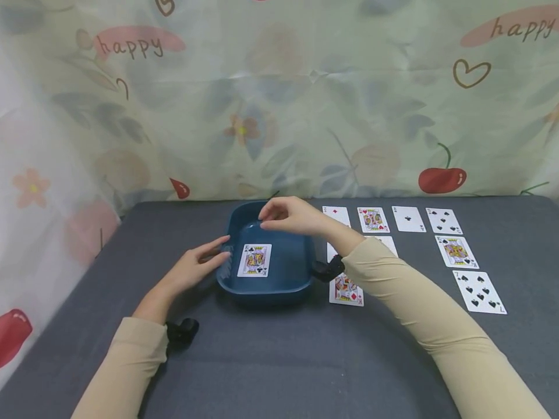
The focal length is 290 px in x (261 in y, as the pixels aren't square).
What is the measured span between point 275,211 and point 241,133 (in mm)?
210

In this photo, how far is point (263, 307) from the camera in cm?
49.1

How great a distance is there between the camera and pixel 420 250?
0.564 metres

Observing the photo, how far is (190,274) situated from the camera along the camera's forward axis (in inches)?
17.56

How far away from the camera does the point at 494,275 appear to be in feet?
1.670

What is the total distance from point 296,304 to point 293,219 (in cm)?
17.4

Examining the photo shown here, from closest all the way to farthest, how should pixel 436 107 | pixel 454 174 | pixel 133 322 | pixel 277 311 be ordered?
pixel 133 322 → pixel 277 311 → pixel 436 107 → pixel 454 174

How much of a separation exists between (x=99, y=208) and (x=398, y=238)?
0.628 m

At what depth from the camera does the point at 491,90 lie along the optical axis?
19.97 inches

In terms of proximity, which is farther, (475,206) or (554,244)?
(475,206)

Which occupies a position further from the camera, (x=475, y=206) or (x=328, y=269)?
(x=475, y=206)

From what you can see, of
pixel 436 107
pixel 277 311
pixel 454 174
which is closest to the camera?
pixel 277 311

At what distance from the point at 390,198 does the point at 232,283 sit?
1.441 feet

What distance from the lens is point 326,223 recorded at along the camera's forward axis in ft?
1.331

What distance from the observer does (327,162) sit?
2.104ft

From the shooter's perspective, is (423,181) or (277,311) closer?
(277,311)

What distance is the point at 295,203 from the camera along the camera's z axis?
0.439 metres

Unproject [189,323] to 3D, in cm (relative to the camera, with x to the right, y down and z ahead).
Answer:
(-14.0, 19.5, 44.9)

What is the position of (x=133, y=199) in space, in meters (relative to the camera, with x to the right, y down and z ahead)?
(-0.370, -0.027, 0.741)

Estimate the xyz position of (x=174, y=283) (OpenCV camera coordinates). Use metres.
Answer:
(-0.154, 0.121, 0.427)

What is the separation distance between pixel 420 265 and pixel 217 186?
1.541 ft

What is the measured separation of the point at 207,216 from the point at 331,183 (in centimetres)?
30.3

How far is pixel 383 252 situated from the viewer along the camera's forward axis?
1.184 ft
